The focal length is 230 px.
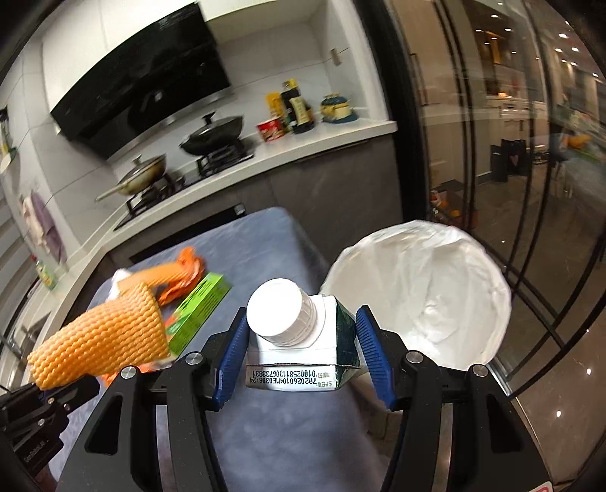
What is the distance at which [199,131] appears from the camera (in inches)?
31.83

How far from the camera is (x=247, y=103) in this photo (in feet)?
3.53

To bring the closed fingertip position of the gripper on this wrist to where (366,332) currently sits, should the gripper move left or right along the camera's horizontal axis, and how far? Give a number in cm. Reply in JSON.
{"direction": "right", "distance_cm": 2.8}

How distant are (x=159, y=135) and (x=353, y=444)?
1526 millimetres

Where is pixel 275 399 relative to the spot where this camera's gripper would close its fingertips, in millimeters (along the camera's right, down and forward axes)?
(-32, 115, 83)

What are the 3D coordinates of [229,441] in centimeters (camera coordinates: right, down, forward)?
(-7.8, 19.5, 17.8)

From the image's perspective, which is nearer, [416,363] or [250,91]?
[416,363]

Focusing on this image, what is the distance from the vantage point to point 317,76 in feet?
3.46

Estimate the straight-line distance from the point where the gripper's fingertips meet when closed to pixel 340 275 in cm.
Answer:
21.2

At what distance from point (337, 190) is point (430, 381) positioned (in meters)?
0.87

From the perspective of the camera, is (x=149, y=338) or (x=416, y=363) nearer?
(x=416, y=363)

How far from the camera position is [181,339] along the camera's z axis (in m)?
0.29

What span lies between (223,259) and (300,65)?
1215mm

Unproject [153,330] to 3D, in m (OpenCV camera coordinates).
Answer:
(-0.123, 0.062, 0.155)

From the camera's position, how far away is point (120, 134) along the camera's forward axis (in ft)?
3.04

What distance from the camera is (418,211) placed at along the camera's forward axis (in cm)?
90.9

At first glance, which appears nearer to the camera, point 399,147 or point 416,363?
point 416,363

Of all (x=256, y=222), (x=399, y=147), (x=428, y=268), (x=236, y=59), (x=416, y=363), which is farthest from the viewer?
(x=236, y=59)

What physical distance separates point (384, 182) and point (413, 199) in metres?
0.15

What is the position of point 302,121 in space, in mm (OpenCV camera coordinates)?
(-7, -612, 956)

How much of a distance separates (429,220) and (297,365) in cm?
96.2

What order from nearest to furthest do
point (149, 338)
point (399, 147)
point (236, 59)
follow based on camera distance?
point (149, 338)
point (399, 147)
point (236, 59)

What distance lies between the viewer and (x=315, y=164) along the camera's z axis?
0.80 meters

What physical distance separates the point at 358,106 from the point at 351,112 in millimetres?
43

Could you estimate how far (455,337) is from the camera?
1.143ft

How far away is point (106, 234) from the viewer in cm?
89.4

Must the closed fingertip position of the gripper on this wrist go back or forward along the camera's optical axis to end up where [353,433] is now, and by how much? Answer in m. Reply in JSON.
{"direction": "forward", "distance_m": 0.038}
